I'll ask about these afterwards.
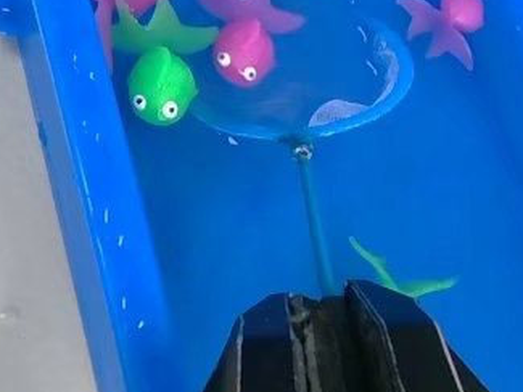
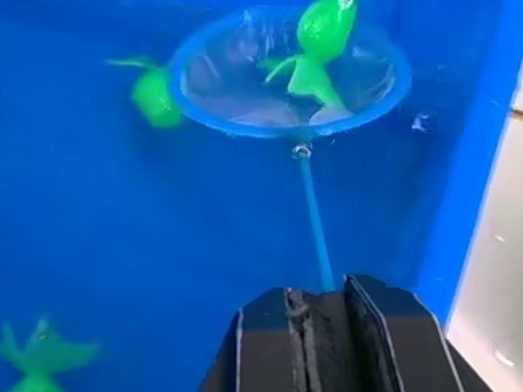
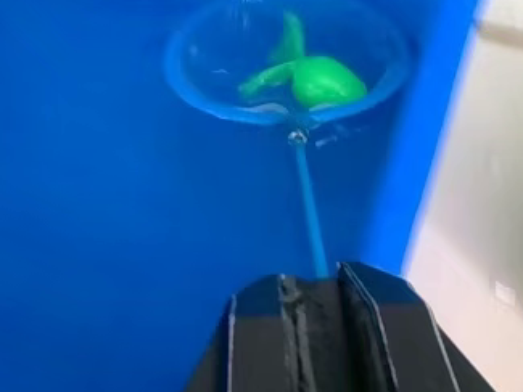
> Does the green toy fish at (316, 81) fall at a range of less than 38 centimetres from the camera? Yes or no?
yes
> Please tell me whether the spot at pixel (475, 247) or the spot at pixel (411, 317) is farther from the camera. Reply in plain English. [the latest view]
Farther: the spot at pixel (475, 247)
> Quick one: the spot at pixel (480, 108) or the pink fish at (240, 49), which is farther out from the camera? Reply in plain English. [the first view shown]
The spot at pixel (480, 108) is farther.
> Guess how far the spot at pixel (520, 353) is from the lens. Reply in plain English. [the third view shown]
18.3 centimetres.
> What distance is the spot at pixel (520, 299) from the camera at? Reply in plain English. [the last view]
I'd estimate 19.2 centimetres.
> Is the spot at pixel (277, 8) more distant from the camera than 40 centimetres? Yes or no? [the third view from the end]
no
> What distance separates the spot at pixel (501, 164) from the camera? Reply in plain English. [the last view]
21.5 centimetres or so.
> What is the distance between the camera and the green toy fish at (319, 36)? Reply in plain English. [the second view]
Its depth is about 20.3 centimetres.
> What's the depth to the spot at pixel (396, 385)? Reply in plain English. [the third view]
Roughly 6.0 centimetres.
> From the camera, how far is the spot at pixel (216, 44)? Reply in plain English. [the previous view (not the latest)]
The spot at pixel (216, 44) sits about 21.2 centimetres away.
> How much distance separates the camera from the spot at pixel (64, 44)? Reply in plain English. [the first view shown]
Depth: 12.7 centimetres.
